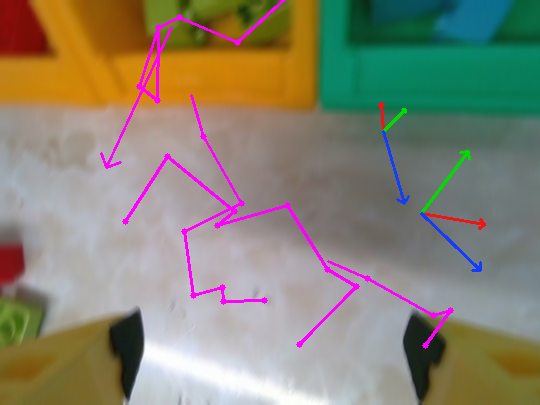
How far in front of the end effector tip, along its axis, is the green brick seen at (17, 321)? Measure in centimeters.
8.9

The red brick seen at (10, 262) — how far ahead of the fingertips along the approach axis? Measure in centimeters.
11.0

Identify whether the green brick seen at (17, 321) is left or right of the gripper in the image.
left

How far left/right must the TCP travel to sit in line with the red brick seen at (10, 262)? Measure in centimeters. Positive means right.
-17.1

